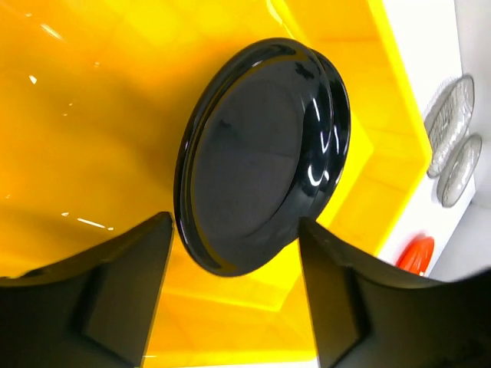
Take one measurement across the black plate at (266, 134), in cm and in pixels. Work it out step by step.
Real span ≈ 14.4 cm
Edges: (201, 266), (315, 54)
Apparent span = √((315 - 201)² + (266 - 54)²) = 241 px
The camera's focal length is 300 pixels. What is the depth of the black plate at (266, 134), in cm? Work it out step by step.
Distance = focal length · real span / apparent span = 300 · 14.4 / 241 = 17.9 cm
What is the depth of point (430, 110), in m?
0.42
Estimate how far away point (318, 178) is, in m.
0.23
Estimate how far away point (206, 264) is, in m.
0.17
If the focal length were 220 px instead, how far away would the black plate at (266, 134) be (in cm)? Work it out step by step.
Distance = focal length · real span / apparent span = 220 · 14.4 / 241 = 13.1 cm
